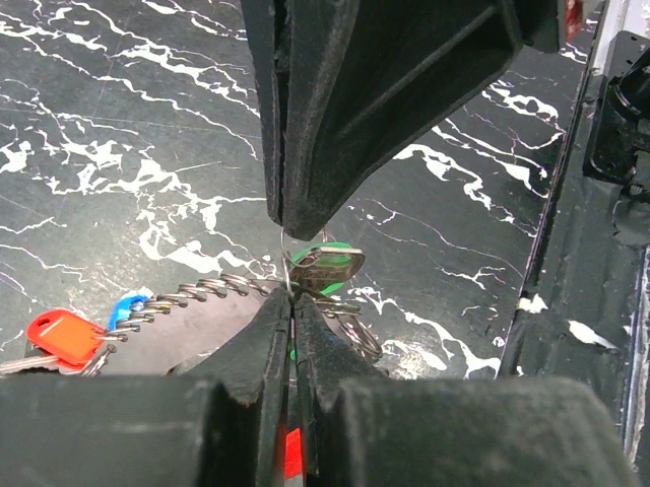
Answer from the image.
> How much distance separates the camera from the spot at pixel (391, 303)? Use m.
Around 0.257m.
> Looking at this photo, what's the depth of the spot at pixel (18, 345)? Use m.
Around 0.210m.
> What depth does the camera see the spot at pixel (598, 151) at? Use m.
Around 0.345m.
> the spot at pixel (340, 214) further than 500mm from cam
No.
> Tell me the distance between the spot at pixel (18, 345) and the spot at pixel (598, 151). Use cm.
Around 40.5cm.
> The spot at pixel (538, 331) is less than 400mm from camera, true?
Yes.
